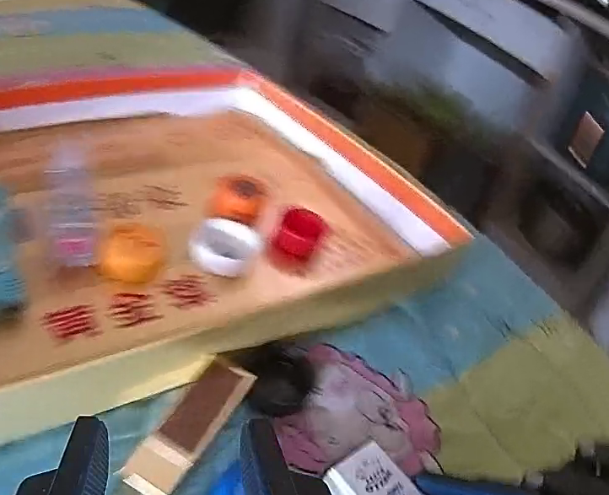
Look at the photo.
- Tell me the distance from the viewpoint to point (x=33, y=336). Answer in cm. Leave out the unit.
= 18.3
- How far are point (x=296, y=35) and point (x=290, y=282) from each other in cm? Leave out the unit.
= 190.5
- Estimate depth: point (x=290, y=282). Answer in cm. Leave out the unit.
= 25.8
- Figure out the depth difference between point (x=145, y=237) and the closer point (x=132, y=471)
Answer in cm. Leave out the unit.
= 8.9
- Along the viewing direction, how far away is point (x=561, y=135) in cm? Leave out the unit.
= 125.3
